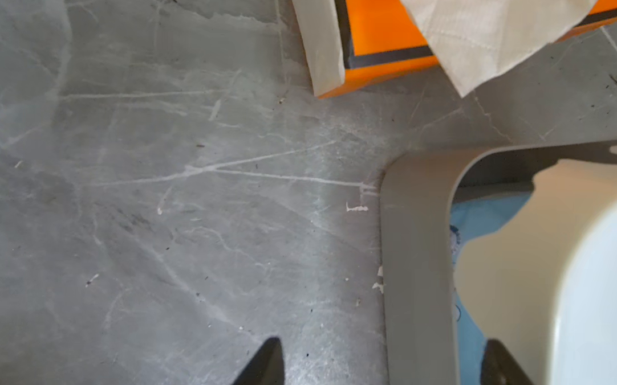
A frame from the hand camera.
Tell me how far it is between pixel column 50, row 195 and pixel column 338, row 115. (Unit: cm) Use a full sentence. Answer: The distance of pixel column 50, row 195 from pixel column 338, row 115 is about 13.8 centimetres.
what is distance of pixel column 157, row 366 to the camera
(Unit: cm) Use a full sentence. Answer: The camera sees pixel column 157, row 366 at a depth of 21.1 centimetres.
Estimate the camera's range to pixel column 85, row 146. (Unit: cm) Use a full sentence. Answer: Measured from the camera, pixel column 85, row 146 is 19.7 centimetres away.
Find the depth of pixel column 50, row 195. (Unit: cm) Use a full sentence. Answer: From the lens, pixel column 50, row 195 is about 19.7 centimetres away.
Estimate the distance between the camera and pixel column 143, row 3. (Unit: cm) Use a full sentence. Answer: Along the camera's viewing axis, pixel column 143, row 3 is 19.3 centimetres out.
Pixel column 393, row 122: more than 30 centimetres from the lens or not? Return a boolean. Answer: False
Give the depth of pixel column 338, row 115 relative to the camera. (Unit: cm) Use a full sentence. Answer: The z-distance from the camera to pixel column 338, row 115 is 21.1 centimetres.
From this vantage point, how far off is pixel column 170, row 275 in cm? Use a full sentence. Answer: The depth of pixel column 170, row 275 is 20.8 centimetres.
